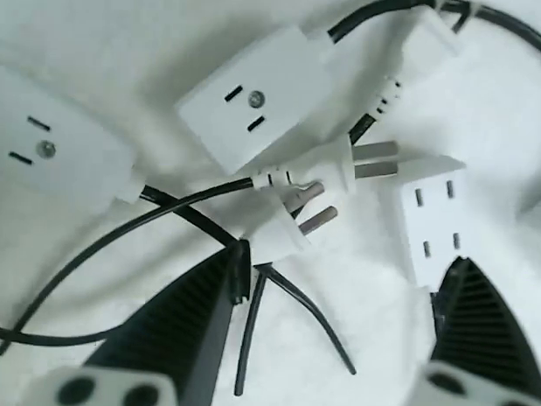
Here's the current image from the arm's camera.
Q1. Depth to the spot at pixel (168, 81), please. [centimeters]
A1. Looks like 14.3 cm.

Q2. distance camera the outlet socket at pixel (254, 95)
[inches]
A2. Estimated at 5.2 in.

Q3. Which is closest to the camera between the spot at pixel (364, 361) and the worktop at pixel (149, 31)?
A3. That's the worktop at pixel (149, 31).

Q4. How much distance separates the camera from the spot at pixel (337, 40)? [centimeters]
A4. Roughly 14.2 cm.

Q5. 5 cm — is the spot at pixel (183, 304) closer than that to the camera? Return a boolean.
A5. False

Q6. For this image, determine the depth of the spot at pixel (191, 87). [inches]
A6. That's 5.7 in.

